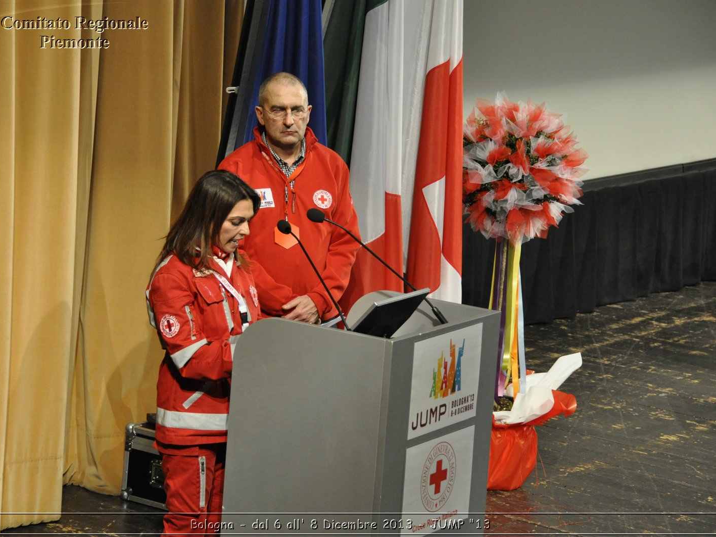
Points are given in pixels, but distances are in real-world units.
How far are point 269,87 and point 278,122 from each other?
13 centimetres

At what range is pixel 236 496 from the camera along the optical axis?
5.14m

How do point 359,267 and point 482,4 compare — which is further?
point 482,4

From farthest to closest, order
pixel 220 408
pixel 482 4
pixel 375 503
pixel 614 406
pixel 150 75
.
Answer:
pixel 482 4 > pixel 614 406 > pixel 150 75 > pixel 220 408 > pixel 375 503

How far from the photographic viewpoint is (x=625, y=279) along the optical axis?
50.2ft

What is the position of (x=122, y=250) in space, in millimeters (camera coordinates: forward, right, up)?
(7159, -926, 69)

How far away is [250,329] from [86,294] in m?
2.28

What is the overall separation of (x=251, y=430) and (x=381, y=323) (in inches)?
19.3

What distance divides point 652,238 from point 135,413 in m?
8.99

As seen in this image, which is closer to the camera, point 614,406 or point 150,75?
point 150,75

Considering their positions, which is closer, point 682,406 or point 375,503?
point 375,503

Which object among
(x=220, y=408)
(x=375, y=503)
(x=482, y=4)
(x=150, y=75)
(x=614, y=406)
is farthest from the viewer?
(x=482, y=4)

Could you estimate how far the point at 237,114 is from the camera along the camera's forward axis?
23.6ft

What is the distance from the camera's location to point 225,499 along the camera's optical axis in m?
5.18

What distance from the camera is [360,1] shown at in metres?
7.68

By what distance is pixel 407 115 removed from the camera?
315 inches

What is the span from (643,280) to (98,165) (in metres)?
9.35

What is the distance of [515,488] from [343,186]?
166 cm

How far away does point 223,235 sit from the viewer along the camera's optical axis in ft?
18.4

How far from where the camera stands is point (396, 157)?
25.2 ft

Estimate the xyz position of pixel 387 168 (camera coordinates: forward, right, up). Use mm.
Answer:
(7728, 124, 421)

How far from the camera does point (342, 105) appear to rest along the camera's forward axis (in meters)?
7.82

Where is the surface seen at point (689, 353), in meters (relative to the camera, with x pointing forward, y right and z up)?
(12.39, 2.25, -0.58)
